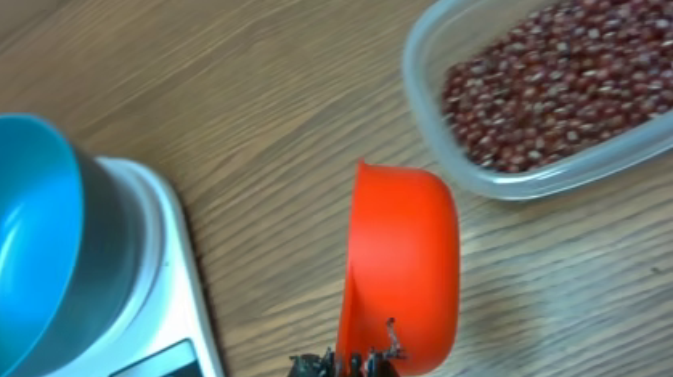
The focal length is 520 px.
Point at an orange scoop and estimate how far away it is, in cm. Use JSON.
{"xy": [405, 252], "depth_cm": 12.4}
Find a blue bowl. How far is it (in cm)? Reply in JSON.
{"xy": [5, 270], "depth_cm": 36.5}
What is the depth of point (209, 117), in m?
0.40
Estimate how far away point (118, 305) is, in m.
0.31
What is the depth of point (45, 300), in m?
0.36
